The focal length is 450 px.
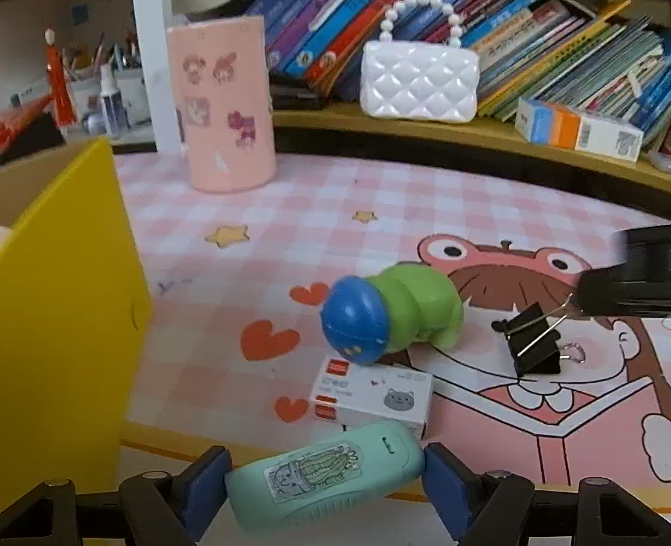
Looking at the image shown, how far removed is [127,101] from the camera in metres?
0.597

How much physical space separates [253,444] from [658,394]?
0.230m

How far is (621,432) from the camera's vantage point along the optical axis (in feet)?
0.624

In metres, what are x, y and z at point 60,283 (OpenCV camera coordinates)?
(-0.106, 0.001, 0.151)

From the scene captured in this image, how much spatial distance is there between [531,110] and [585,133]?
0.216 feet

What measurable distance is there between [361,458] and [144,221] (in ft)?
1.051

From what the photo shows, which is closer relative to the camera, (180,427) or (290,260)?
(180,427)

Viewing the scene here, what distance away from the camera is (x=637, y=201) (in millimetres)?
444

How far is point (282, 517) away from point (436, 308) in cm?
13.2

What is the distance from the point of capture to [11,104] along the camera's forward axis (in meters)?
0.609

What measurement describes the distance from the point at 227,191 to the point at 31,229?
0.907ft

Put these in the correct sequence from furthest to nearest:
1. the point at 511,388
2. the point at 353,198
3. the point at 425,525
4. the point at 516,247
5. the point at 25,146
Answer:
the point at 25,146 > the point at 353,198 > the point at 516,247 > the point at 511,388 > the point at 425,525

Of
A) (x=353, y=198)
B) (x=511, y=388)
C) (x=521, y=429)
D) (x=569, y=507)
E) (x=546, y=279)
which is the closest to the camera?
(x=569, y=507)

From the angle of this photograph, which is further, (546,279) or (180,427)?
(546,279)

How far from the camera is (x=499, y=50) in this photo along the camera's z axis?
0.443m

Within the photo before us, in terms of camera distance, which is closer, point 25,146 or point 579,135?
point 579,135

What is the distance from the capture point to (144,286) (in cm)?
25.4

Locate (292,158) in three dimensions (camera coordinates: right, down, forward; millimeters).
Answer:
(-46, -124, 473)

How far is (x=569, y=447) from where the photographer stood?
0.609ft

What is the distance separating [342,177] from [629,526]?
394 millimetres

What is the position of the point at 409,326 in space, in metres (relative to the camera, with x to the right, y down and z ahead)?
(0.034, 0.024, 0.203)

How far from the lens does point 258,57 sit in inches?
13.87

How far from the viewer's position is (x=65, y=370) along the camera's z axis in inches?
5.78
